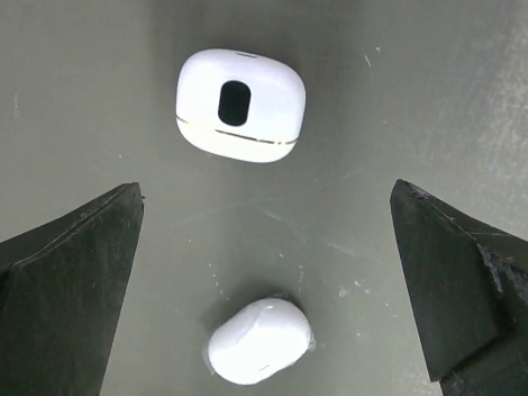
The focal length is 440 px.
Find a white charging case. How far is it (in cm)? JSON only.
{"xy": [239, 100], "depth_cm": 17.2}
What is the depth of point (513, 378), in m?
0.076
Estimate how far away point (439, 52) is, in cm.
17.1
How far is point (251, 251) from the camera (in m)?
0.236
